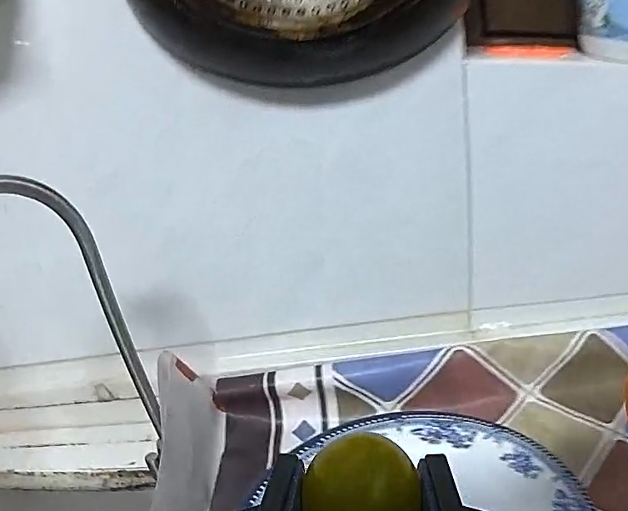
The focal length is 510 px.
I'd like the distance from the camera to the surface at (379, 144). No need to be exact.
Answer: Approximately 33 cm.
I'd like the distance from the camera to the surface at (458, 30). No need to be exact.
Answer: Approximately 29 cm.
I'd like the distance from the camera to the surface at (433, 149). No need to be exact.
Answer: Approximately 33 cm.
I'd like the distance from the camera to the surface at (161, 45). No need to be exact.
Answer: Approximately 30 cm.
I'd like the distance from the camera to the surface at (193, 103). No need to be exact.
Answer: Approximately 32 cm.
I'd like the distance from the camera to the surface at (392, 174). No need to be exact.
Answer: Approximately 33 cm.
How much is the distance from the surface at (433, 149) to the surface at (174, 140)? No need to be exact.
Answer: Approximately 17 cm.
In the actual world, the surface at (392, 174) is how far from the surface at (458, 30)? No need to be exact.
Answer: Approximately 11 cm.
